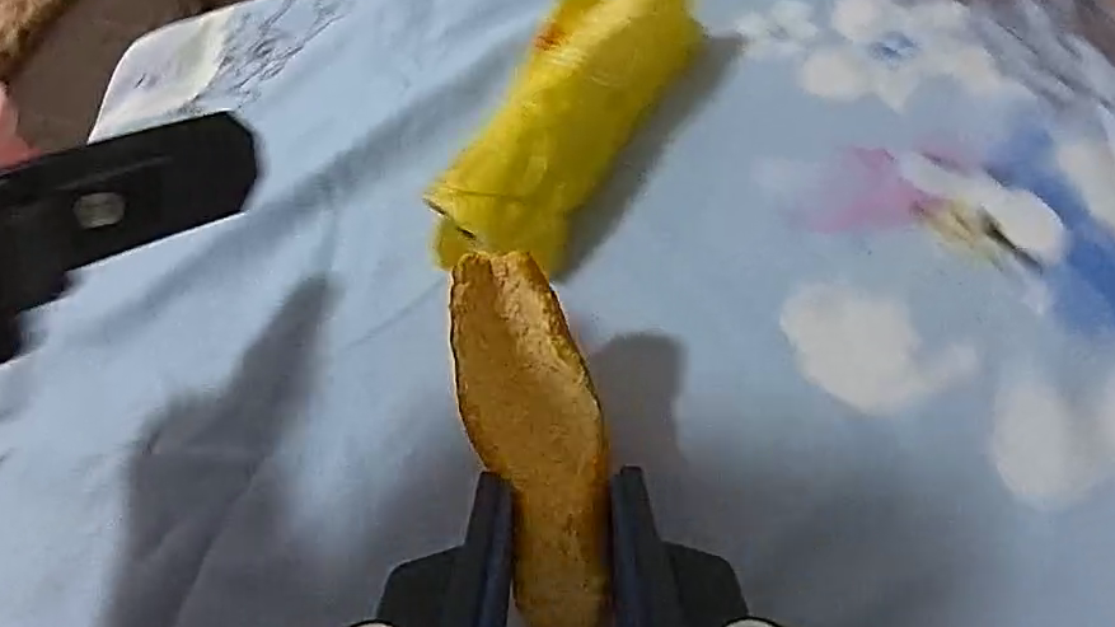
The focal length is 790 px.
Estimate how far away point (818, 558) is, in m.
0.123
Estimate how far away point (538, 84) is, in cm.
18.1
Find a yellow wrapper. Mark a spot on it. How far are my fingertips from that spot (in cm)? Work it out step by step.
Where the fingertips would meet: at (570, 515), depth ≈ 12.9 cm
Yellow wrapper: at (608, 54), depth ≈ 18.5 cm
Ahead = object depth - fingertip depth = 18.5 - 12.9 = 5.6 cm
Right of the fingertips ≈ 1.0 cm
Down from the fingertips ≈ -9.6 cm
Total distance = √(ahead² + right² + down²) = √(5.6² + 1.0² + (-9.6)²) = 11.2 cm
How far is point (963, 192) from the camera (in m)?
0.158
